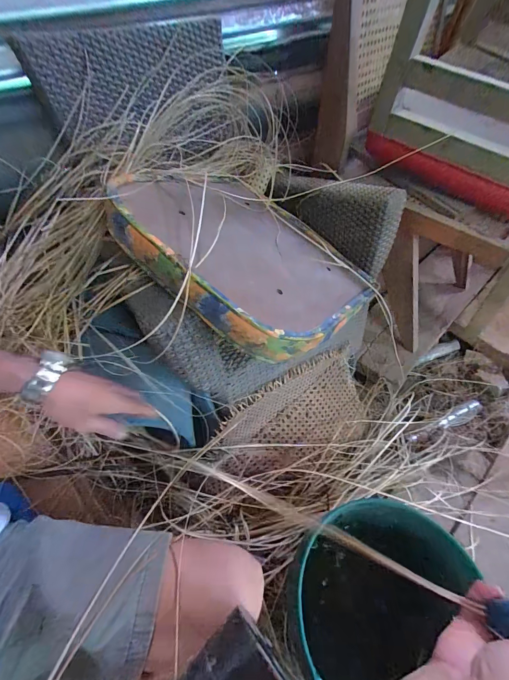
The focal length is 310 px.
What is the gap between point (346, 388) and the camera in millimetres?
875

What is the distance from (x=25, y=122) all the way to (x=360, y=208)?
2.315ft

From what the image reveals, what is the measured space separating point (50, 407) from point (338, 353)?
648 mm

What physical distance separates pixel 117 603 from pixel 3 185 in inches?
30.90

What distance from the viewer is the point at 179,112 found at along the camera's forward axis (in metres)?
0.734

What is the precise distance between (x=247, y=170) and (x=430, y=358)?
0.909 metres

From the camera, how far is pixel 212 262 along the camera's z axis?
1.606 feet

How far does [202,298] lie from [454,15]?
1361 mm

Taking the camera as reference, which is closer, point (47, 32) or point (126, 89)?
point (47, 32)

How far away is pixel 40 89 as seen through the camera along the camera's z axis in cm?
60.3

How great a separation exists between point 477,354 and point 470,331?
0.486 ft

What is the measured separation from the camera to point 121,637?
0.351m

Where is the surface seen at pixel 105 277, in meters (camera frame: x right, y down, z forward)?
(-0.262, -0.110, 0.541)

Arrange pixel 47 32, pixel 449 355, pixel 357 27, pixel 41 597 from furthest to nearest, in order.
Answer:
1. pixel 449 355
2. pixel 357 27
3. pixel 47 32
4. pixel 41 597

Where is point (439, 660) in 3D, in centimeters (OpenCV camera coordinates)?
(15.5, 26.8, 25.8)

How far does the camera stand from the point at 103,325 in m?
0.559

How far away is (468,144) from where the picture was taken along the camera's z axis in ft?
2.136

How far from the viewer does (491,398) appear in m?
1.056

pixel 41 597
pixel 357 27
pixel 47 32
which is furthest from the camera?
pixel 357 27

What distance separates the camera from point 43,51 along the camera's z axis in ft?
1.926

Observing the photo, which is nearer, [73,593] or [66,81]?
[73,593]

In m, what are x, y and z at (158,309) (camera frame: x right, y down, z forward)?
(-0.142, -0.045, 0.458)

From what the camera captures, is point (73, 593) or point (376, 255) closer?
point (73, 593)
